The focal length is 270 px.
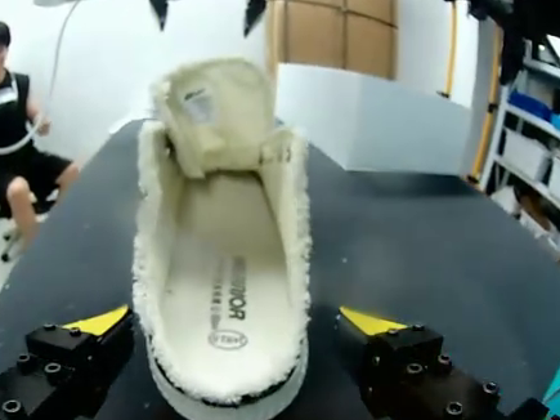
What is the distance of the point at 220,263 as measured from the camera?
0.497 ft

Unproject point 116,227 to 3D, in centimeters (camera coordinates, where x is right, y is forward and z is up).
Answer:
(-14.8, 21.7, -1.5)

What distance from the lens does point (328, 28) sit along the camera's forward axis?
123.9 cm

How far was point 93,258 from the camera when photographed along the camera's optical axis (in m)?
0.176

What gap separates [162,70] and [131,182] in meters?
1.259

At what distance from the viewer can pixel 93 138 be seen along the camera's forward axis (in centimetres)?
128.5

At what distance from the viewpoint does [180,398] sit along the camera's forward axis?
0.084 meters

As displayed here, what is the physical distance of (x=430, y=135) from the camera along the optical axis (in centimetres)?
40.5

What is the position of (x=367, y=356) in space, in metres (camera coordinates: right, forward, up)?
(0.031, 0.079, -0.048)

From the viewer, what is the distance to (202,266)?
0.147 m

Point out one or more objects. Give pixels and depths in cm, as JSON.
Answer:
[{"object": "insole", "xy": [225, 298], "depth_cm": 13.1}, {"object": "tongue", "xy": [210, 112], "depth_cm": 18.4}]

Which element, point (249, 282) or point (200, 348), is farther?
point (249, 282)

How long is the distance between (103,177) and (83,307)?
227 millimetres

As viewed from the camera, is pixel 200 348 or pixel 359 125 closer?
pixel 200 348

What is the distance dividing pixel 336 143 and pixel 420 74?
59.08 inches

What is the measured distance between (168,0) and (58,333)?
1.023 ft

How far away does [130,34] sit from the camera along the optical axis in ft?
3.529

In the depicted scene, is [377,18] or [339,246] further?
[377,18]
